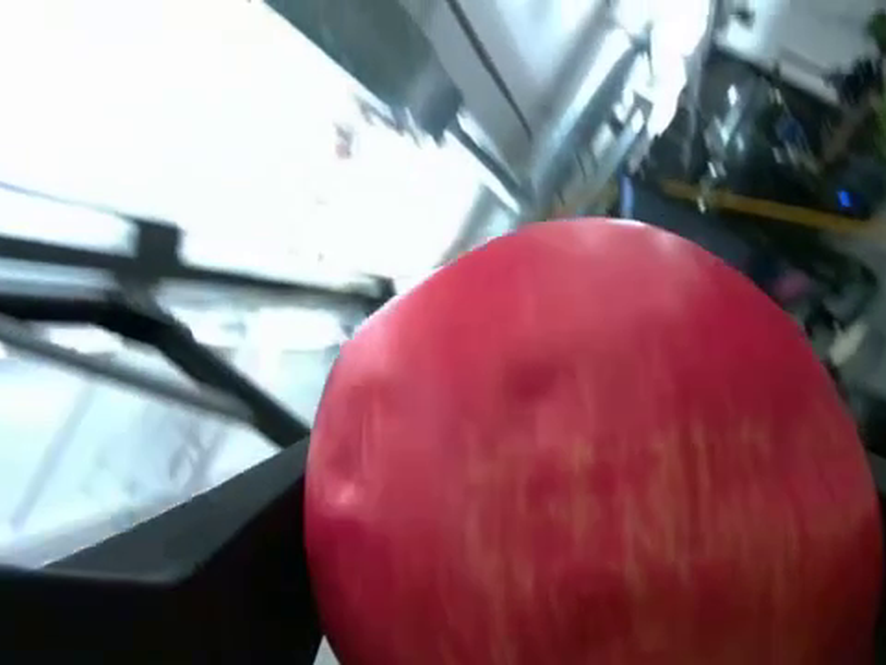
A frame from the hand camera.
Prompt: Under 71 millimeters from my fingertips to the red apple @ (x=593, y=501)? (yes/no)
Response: Yes.

